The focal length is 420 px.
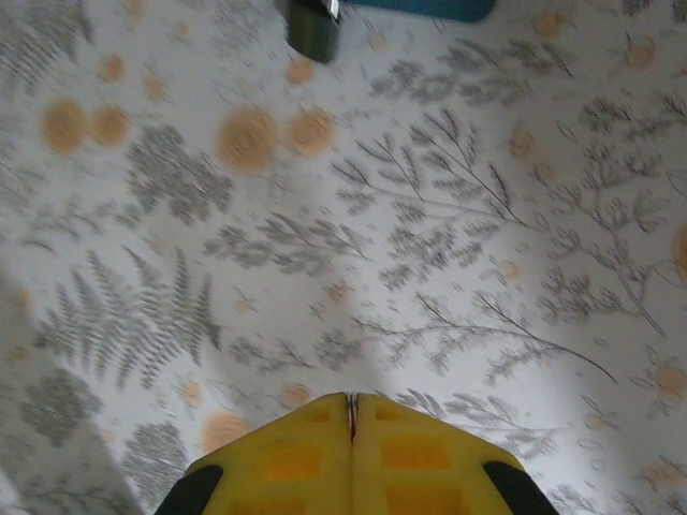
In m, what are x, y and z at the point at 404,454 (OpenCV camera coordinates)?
(0.010, 0.034, 0.072)

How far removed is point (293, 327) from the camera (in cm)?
25.7

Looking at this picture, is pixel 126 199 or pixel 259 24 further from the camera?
pixel 126 199

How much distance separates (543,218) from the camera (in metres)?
0.220

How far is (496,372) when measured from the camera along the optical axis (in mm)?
227

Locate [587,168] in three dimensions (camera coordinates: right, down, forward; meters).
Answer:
(0.124, -0.045, 0.214)

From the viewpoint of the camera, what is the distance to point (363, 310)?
9.67 inches

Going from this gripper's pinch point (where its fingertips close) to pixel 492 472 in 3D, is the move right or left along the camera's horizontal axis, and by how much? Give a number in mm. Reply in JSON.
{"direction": "right", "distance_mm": 20}

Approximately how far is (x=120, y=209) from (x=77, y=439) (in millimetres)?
171

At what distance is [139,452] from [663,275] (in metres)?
0.338

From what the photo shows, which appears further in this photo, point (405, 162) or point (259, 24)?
point (259, 24)

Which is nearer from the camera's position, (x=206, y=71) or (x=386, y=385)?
(x=386, y=385)

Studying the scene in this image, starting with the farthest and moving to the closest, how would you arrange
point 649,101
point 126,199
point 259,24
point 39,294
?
point 39,294 → point 126,199 → point 259,24 → point 649,101

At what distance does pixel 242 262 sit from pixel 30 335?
0.185 m

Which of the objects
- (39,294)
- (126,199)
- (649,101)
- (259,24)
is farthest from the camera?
(39,294)

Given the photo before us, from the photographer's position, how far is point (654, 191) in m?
0.207

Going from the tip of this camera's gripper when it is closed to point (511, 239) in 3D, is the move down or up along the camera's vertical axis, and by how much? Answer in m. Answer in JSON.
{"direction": "up", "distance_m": 0.045}

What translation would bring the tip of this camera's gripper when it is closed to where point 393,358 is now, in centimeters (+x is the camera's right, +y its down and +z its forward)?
(2.6, 2.3, 14.8)

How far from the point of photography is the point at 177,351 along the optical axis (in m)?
0.278

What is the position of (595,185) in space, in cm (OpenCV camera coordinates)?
(12.8, -3.7, 21.3)

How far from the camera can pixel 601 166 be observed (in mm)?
212

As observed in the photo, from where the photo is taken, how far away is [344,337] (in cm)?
24.9

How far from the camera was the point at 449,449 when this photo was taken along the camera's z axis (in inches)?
2.65

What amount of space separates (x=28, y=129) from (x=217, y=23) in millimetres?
168

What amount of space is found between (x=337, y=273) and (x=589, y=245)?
0.136 meters

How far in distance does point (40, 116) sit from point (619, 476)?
1.424ft

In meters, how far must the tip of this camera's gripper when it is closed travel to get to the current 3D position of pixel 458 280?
0.153
